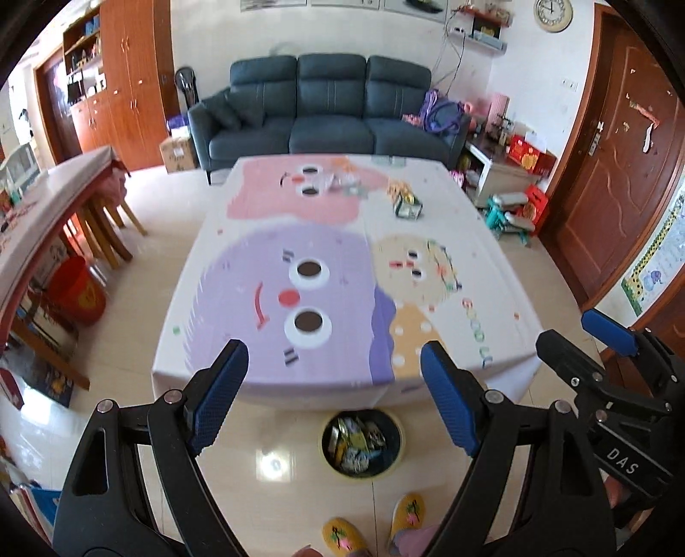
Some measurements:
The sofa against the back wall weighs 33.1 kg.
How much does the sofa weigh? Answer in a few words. 33.1 kg
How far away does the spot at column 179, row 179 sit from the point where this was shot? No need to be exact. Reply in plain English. Relative to the camera, the spot at column 179, row 179 sits at a depth of 7 feet.
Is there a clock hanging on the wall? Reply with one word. Yes
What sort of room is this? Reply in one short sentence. It looks like a living room in a home.
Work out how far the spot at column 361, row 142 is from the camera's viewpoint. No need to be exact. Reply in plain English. The spot at column 361, row 142 is at a depth of 6 feet.
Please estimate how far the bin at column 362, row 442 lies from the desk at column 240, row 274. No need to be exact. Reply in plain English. The actual distance between the bin at column 362, row 442 and the desk at column 240, row 274 is close to 2 feet.
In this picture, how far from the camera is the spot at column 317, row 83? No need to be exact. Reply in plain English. The z-distance from the camera to the spot at column 317, row 83 is 7 feet.
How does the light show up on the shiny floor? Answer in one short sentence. It makes bright, glaring reflections on the tiles.
